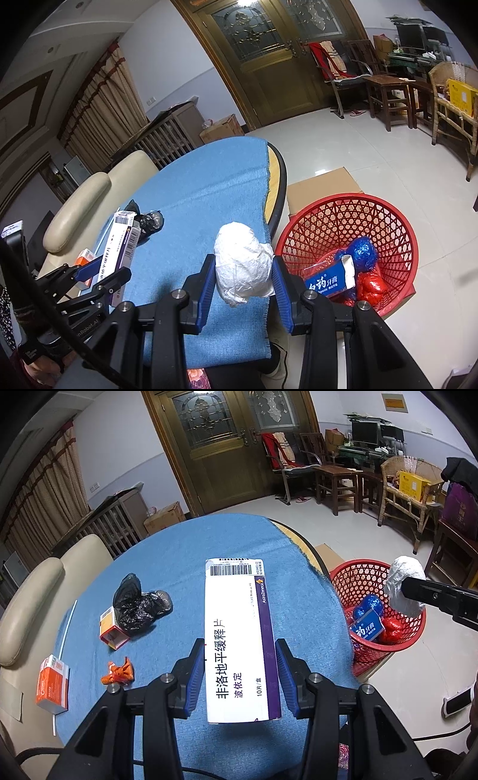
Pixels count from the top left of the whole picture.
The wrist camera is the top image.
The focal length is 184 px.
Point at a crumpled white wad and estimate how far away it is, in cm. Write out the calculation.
Position in the image: (243, 263)
Opposite edges: (215, 265), (272, 261)
Apparent span = sqrt((272 - 215)^2 + (265 - 261)^2) = 57 px
Physical span ≈ 3.7 cm
Distance from the camera = focal length * physical span / apparent span = 184 * 3.7 / 57 = 11.9 cm
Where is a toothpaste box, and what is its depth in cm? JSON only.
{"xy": [328, 280], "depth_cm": 27.3}
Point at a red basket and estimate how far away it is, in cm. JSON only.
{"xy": [343, 215], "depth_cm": 33.7}
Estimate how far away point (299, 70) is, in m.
1.866
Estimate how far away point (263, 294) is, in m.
0.121
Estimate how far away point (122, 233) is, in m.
0.191
